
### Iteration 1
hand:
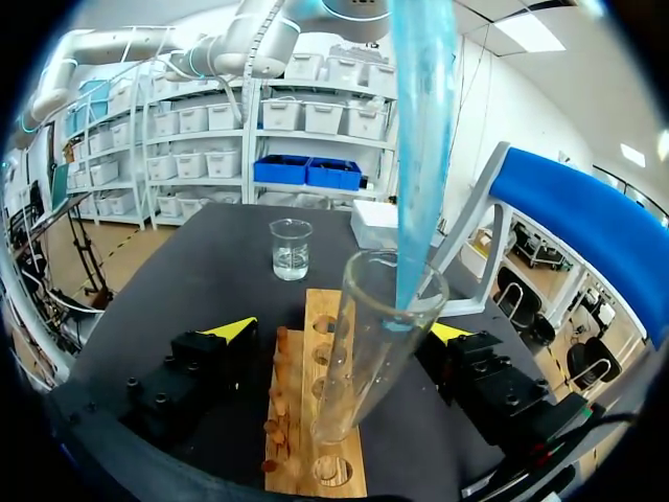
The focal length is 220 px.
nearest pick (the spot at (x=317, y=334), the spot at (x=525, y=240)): the spot at (x=317, y=334)
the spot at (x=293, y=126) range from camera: 1.43 metres
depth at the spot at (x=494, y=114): 1.88 metres

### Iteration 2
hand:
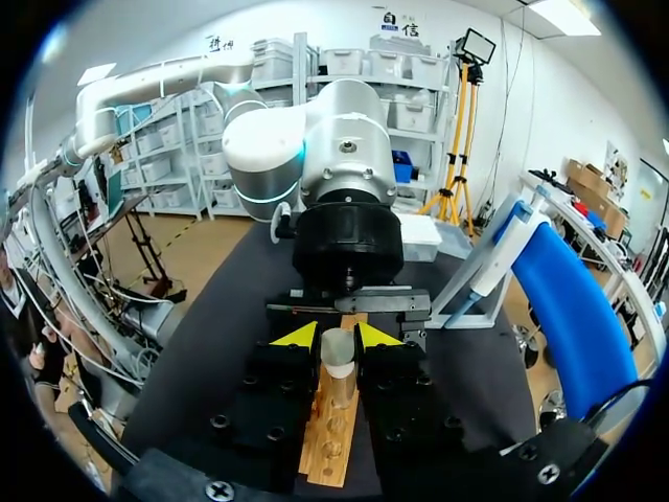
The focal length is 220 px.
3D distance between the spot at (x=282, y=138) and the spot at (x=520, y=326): 1.71 metres
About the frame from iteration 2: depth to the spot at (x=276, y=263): 0.52 metres
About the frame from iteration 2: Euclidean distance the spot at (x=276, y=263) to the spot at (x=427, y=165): 2.06 metres
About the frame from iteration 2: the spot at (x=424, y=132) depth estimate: 1.43 metres
